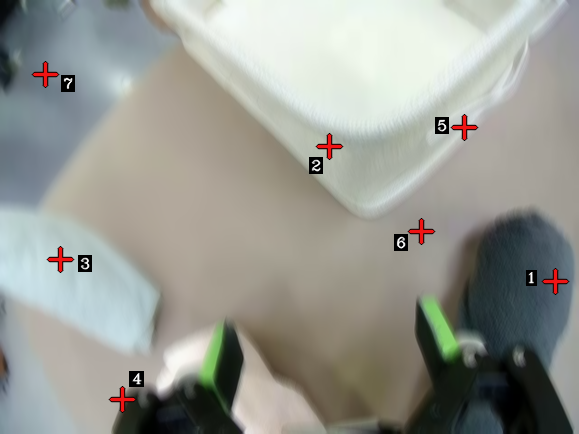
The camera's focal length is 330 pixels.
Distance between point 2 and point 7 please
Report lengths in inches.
102.0 in or so.
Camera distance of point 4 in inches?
It's about 10.9 in away.
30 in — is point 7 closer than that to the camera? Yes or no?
no
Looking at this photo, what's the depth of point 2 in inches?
The depth is 5.3 in.
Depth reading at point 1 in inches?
Roughly 5.7 in from the viewpoint.
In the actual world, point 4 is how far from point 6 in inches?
Around 12.9 in.
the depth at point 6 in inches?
Maybe 9.1 in.
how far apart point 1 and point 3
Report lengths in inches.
I get 13.7 in.
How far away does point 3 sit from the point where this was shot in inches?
Point 3 sits about 8.6 in away.
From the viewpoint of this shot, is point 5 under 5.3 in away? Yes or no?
no
